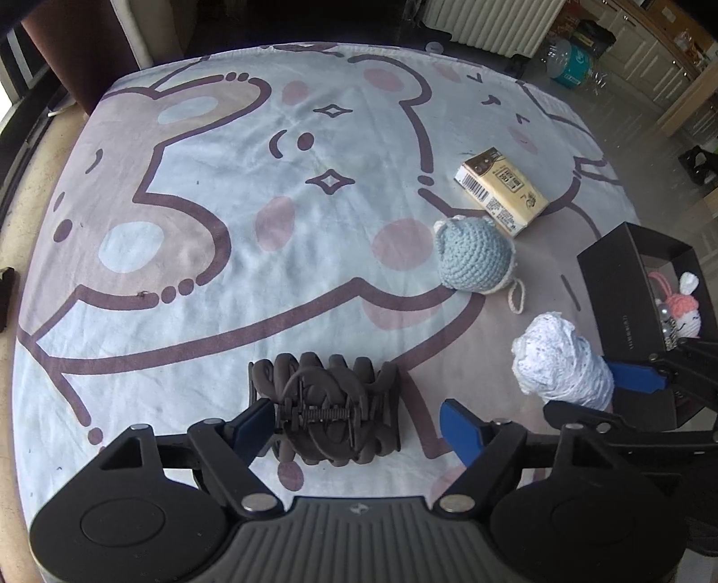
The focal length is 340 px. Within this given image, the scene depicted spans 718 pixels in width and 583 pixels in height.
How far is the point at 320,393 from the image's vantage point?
16.2cm

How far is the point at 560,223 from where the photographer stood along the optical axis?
0.283 meters

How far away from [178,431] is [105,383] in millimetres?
68

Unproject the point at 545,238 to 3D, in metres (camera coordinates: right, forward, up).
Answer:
(0.177, 0.271, 0.085)

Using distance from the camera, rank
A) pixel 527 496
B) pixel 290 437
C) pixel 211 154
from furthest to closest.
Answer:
pixel 211 154, pixel 290 437, pixel 527 496

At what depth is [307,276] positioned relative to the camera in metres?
0.223

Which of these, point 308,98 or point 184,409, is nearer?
point 184,409

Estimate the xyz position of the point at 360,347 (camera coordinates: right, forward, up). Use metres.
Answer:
(0.002, 0.214, -0.013)

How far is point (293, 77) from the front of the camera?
288mm

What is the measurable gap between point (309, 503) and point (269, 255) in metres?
0.191

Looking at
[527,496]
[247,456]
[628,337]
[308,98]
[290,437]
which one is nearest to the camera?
[527,496]

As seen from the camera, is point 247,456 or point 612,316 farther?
point 612,316

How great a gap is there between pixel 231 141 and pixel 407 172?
16.0cm

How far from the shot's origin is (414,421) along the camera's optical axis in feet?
0.674

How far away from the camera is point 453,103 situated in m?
0.316

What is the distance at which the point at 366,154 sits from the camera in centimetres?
26.5

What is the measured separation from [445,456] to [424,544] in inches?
6.50

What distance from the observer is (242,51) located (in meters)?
0.291

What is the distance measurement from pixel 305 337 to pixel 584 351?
16.6 cm

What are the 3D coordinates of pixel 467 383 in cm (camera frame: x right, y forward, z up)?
(7.5, 21.8, -3.8)

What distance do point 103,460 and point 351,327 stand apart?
0.168m

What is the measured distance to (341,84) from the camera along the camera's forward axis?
294mm

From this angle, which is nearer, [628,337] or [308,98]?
[628,337]
